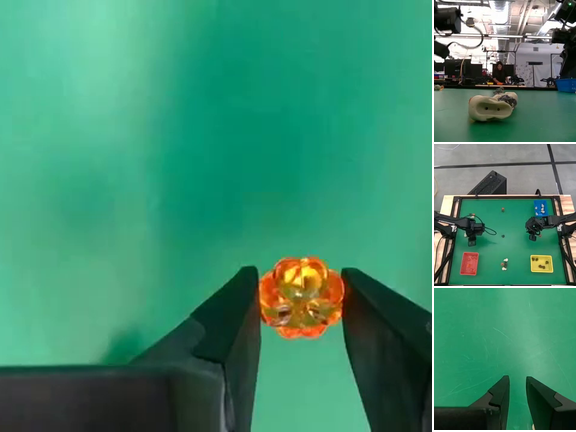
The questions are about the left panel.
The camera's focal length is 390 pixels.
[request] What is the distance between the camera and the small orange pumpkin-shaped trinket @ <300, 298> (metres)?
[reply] 0.094
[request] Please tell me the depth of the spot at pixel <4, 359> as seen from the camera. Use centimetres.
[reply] 14.6
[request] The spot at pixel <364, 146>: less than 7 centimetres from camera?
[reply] no
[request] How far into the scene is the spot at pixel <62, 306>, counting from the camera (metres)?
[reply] 0.137
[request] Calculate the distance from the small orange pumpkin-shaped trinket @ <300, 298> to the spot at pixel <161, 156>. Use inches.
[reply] 2.4
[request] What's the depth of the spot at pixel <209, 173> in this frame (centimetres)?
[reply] 12.4
